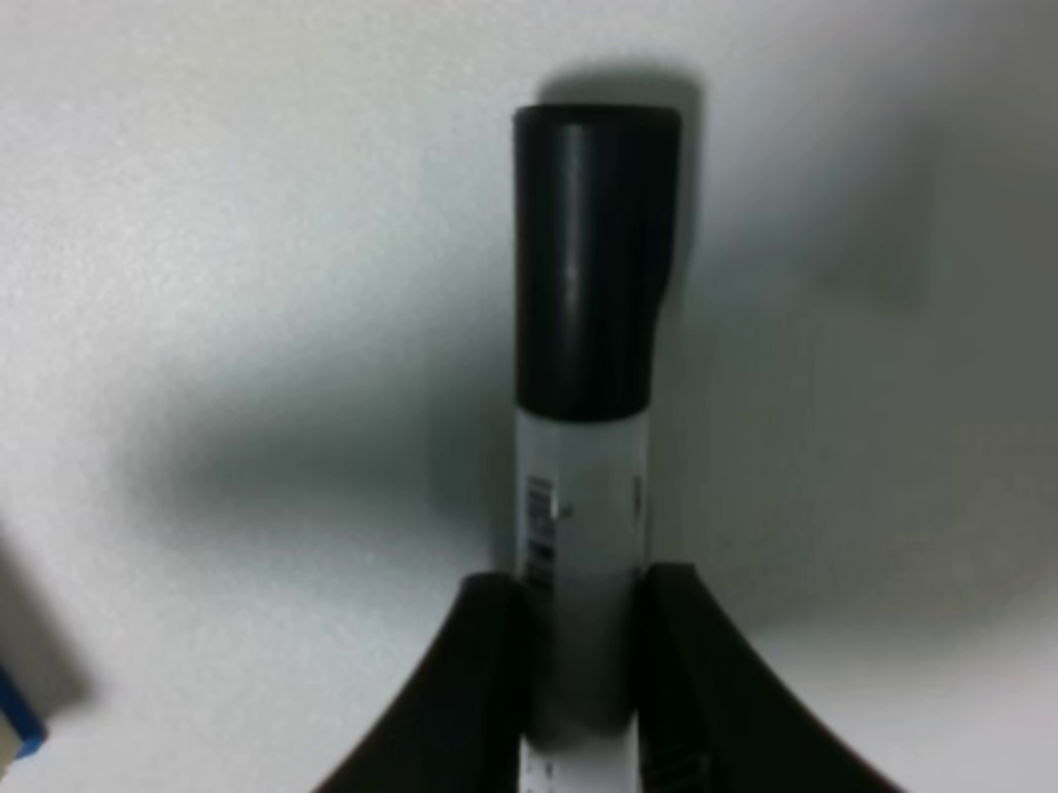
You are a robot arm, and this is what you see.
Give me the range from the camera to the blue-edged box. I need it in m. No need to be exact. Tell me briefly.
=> About 0.13 m.
